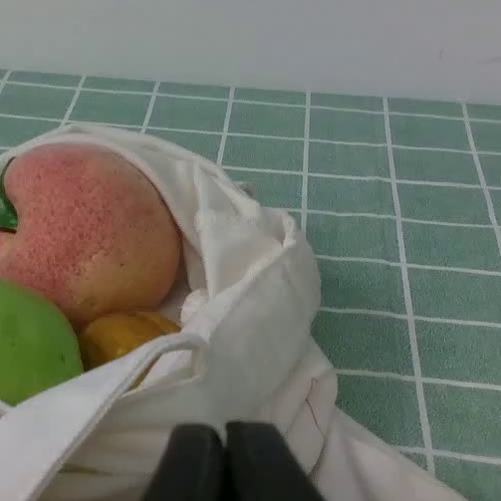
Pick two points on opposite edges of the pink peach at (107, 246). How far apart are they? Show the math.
True span ≈ 7.5 cm
Edge pixels: (4, 184), (173, 287)
Span in pixels = sqrt((173 - 4)^2 + (287 - 184)^2) = 198 px
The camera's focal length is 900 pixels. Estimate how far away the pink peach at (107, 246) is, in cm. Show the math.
Depth = focal length * true span / span in pixels = 900 * 7.5 / 198 = 34.1 cm
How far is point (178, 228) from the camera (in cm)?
36.6
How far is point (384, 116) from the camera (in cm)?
57.1
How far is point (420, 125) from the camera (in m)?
0.564
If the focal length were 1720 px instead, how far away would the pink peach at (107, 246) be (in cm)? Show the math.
Depth = focal length * true span / span in pixels = 1720 * 7.5 / 198 = 65.2 cm
